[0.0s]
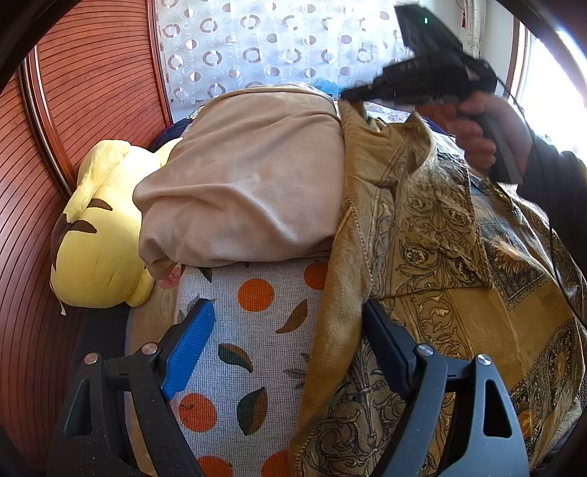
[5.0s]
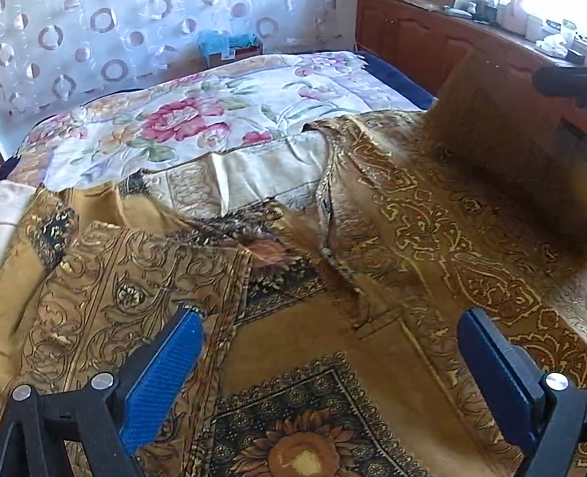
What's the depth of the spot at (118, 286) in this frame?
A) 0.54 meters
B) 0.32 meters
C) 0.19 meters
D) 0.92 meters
C
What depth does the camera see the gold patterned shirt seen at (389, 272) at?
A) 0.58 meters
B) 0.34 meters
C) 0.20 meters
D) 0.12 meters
C
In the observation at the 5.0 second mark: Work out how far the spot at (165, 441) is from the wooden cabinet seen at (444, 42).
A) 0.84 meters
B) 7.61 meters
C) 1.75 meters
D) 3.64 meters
C
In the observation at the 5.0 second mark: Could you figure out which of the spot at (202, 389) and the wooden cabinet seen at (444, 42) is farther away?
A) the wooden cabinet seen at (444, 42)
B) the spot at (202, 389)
A
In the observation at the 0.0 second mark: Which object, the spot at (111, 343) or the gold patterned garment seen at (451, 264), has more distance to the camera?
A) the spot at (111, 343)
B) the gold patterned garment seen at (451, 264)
A
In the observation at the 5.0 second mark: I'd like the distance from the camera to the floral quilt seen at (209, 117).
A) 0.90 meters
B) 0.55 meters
A
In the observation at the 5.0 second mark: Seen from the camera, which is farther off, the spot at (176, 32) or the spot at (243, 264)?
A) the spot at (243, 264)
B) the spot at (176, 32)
B
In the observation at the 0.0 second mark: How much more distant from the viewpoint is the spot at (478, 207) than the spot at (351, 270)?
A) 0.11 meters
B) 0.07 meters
B
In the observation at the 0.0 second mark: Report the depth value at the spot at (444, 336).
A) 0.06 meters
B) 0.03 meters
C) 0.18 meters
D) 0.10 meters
D
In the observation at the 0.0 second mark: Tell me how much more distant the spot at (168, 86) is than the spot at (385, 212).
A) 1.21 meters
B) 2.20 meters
A
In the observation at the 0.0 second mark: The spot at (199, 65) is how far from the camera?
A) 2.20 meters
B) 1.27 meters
B
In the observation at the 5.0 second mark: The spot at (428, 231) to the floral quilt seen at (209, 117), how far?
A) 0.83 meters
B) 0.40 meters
A
